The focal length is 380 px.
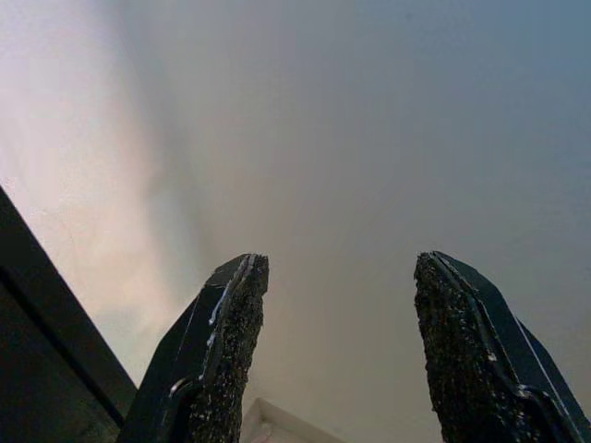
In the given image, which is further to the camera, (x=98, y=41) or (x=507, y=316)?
(x=98, y=41)

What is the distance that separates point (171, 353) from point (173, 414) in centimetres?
1.2

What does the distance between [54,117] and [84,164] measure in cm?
5.5

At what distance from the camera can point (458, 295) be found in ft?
0.276

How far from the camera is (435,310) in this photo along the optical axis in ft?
0.309

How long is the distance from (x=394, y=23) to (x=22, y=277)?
0.405m

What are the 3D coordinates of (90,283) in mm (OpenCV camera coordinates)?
(-244, 83, 437)

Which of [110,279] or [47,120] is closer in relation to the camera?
[47,120]

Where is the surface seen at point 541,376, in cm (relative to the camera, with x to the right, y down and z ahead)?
(4.3, 2.9, 6.5)

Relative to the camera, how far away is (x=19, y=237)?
350 mm

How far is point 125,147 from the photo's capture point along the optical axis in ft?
1.403

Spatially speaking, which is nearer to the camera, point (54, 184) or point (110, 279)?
point (54, 184)

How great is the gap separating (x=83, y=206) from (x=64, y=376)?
0.201m

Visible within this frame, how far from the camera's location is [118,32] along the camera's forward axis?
0.387 meters

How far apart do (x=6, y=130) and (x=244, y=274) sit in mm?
352

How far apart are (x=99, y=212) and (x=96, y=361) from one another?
0.190 metres

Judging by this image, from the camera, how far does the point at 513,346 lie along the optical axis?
70 millimetres

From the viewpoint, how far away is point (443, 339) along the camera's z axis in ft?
0.286

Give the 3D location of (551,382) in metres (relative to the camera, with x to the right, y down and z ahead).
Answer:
(0.044, 0.030, 0.065)

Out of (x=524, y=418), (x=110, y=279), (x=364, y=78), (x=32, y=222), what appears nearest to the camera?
(x=524, y=418)

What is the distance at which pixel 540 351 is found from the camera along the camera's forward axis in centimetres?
7.0

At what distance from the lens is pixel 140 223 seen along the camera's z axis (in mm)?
469

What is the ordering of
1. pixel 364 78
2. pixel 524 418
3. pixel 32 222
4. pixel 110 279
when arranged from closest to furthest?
pixel 524 418
pixel 364 78
pixel 32 222
pixel 110 279
